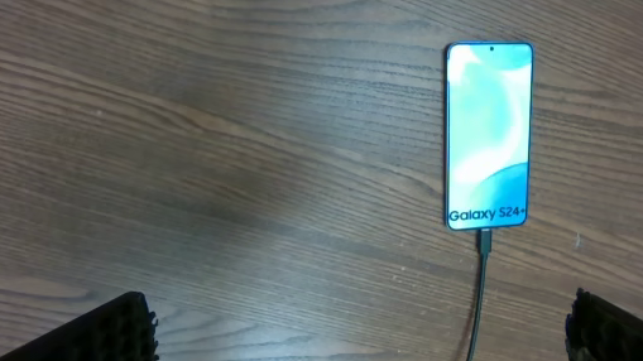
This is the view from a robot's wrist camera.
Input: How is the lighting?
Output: Soft and slightly dim, with a faint shadow.
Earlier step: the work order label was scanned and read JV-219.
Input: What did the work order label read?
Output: The work order label read JV-219.
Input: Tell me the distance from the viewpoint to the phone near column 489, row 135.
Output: 33.5 cm
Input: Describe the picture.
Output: A phone with a blue-green screen and a dark cable plugged into it lies on a brown wood-grain surface, with black gripper tips at the lower corners.
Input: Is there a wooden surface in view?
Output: Yes, a wood-grain surface fills most of the view.
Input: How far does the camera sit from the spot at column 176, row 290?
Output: 34.6 cm
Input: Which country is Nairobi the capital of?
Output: Nairobi is the capital of Kenya.
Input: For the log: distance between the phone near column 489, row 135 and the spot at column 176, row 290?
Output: 29.0 cm
